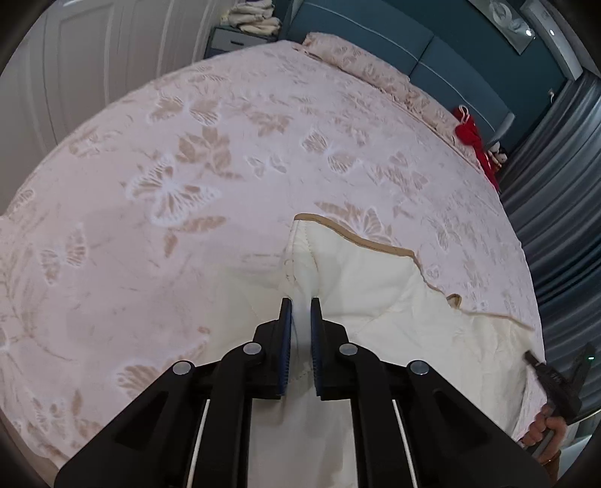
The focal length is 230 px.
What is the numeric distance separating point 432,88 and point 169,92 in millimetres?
1665

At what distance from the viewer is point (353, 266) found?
17.6 cm

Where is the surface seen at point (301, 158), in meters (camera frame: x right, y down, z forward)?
(0.001, -0.143, 0.373)

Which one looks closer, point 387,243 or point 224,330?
point 224,330

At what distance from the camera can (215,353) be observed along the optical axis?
0.571ft

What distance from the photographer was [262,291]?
22.1 centimetres

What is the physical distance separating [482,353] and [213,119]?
607mm

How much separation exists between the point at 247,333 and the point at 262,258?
3.48 inches

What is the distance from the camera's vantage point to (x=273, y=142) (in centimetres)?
36.6

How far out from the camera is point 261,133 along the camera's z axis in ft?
1.21

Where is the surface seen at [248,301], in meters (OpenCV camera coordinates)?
(-0.049, 0.055, 0.210)

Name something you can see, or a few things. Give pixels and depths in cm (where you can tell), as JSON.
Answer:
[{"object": "blue headboard", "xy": [398, 41]}, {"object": "pink butterfly-print cover", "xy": [225, 150], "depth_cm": 31.1}, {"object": "nightstand", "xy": [233, 38]}]

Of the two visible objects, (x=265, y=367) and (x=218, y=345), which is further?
(x=218, y=345)

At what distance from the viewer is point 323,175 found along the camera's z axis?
0.38 meters

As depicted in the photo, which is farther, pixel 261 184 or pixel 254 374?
pixel 261 184

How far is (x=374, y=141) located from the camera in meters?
0.55

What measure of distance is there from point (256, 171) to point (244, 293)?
181mm

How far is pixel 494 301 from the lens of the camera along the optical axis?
0.43m
